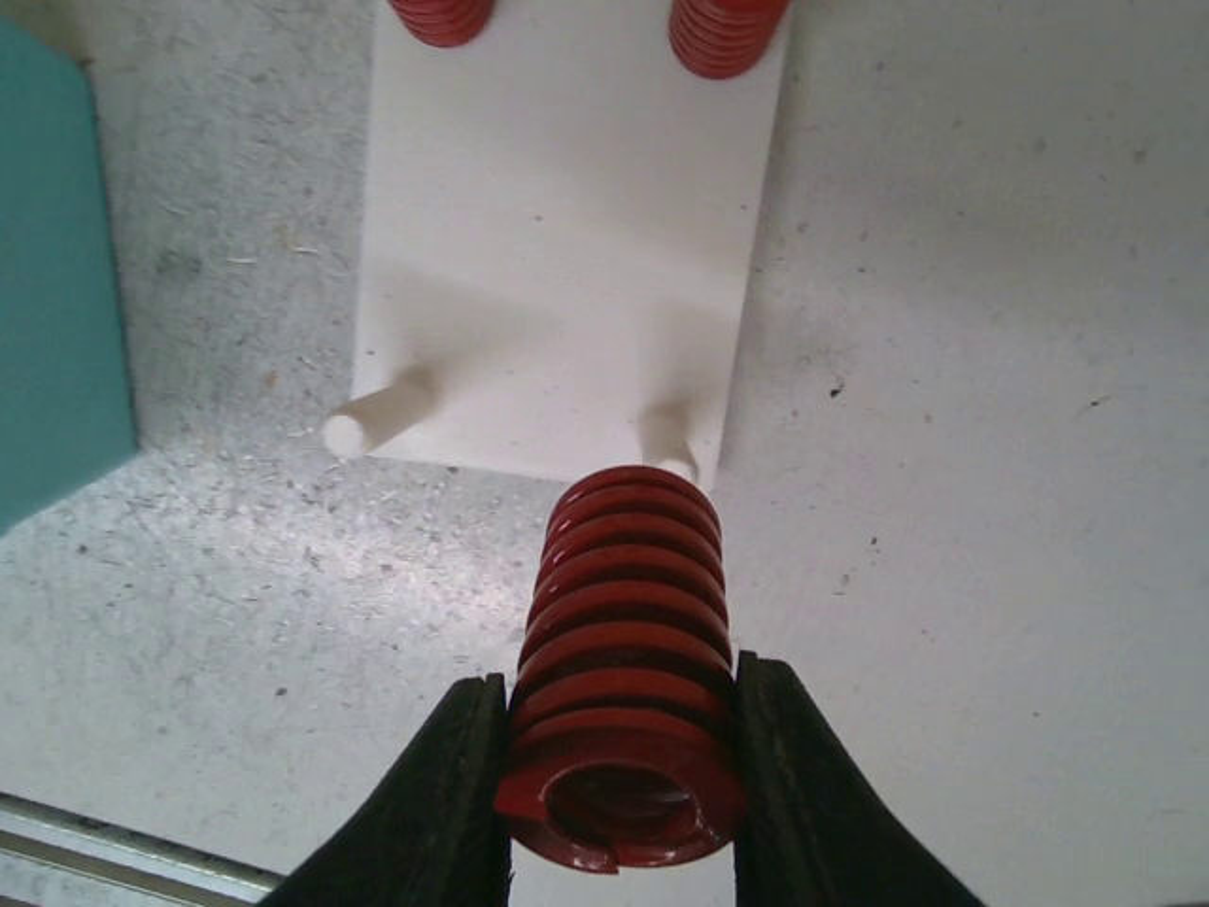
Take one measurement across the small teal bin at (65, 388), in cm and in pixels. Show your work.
True span: about 12.9 cm
Opposite edges: (68, 59), (68, 492)
Span in the image = 492 - 59 = 433 px
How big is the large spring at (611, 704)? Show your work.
True span: about 5.6 cm
Opposite edges: (592, 477), (626, 865)
Span in the image = sqrt((626 - 592)^2 + (865 - 477)^2) = 389 px
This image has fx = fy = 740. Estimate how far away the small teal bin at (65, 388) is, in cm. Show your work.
Distance = focal length * true span / span in the image = 740 * 12.9 / 433 = 22.0 cm
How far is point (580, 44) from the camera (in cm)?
22.3
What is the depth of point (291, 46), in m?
0.224
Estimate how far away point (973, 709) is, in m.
0.269
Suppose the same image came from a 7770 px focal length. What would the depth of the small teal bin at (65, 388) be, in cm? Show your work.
Distance = focal length * true span / span in the image = 7770 * 12.9 / 433 = 231.5 cm
